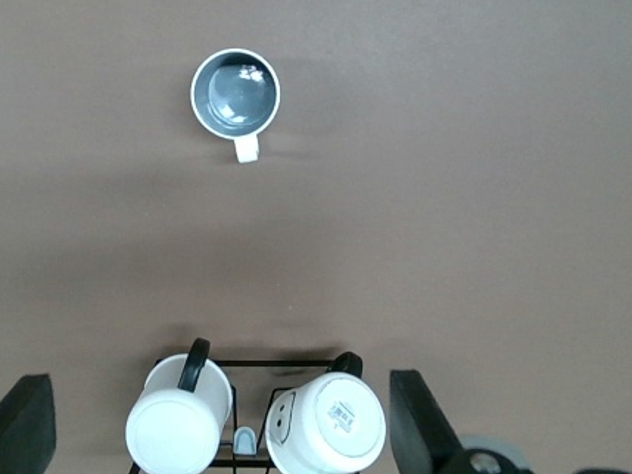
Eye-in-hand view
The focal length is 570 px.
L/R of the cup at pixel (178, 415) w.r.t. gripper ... left
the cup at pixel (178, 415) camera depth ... 20.1 inches
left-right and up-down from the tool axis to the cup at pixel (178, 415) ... left 2.3 inches, then down 7.7 inches
